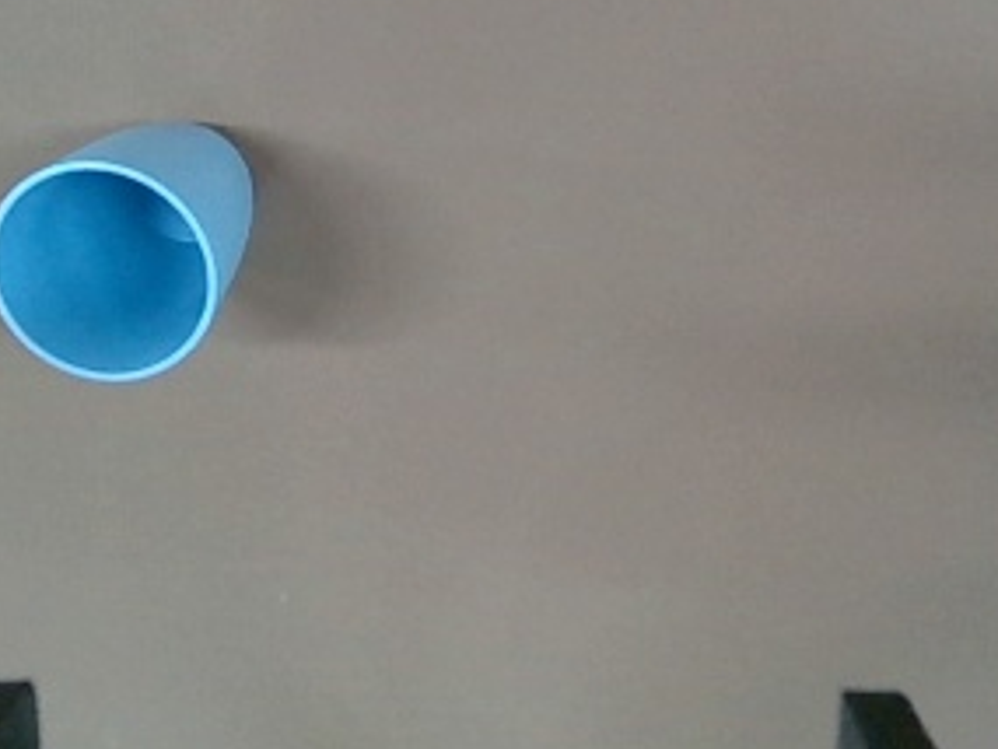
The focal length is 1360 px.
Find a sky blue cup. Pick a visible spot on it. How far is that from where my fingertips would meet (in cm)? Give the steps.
Where the fingertips would meet: pixel (452, 722), depth ≈ 16.4 cm
Sky blue cup: pixel (117, 250), depth ≈ 52.0 cm
Forward = object depth - fingertip depth = 52.0 - 16.4 = 35.6 cm
Right of the fingertips ≈ -15.2 cm
Down from the fingertips ≈ -5.2 cm
Straight-line distance = √(forward² + right² + down²) = √(35.6² + (-15.2)² + (-5.2)²) = 39.1 cm
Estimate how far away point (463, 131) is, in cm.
53.8
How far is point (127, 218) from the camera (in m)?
0.532
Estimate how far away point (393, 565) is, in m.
0.602
